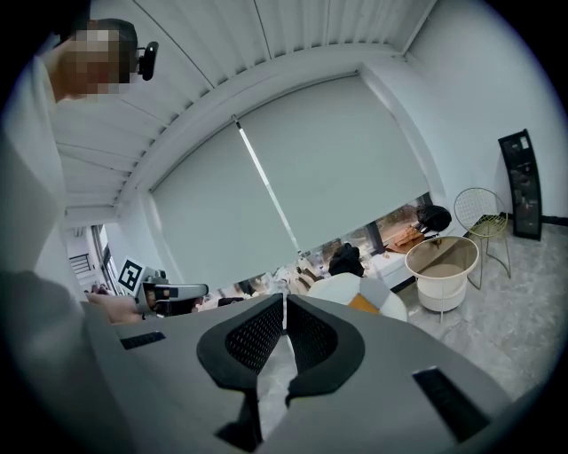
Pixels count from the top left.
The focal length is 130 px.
depth of the pale grey roller blind at x=293, y=177:
1.27 m.
depth to the spot at x=368, y=257:
1.12 m.
the spot at x=264, y=230 distance from viewpoint:
1.35 m.
farthest of the spot at x=186, y=249 and the spot at x=299, y=199:
The spot at x=186, y=249.
depth to the spot at x=258, y=173:
1.30 m.
